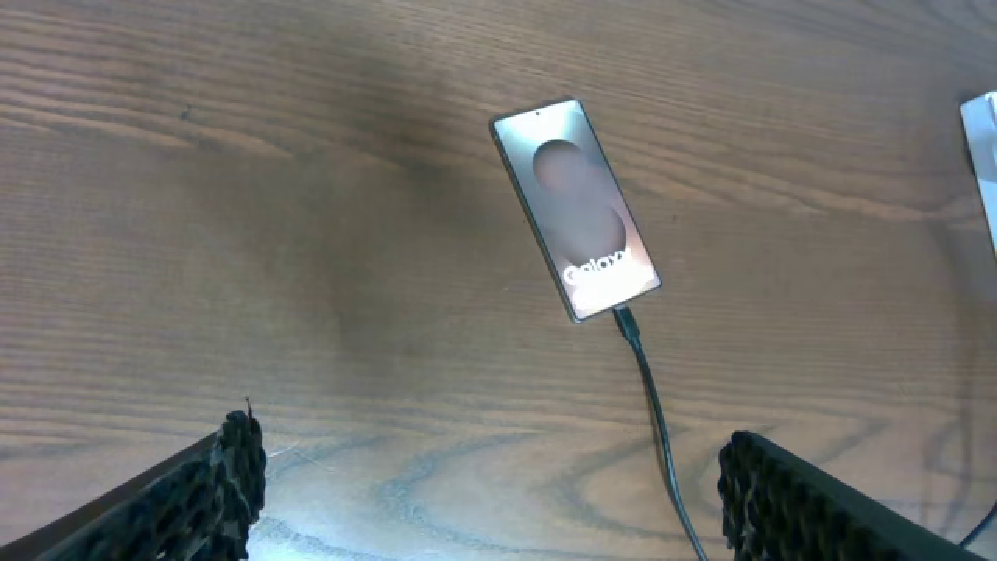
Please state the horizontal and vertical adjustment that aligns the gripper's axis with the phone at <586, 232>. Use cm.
Right 6.2cm, down 6.2cm
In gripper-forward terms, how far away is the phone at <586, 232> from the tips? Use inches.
11.2in
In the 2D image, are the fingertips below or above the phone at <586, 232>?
Below
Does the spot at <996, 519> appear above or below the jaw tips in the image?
Below
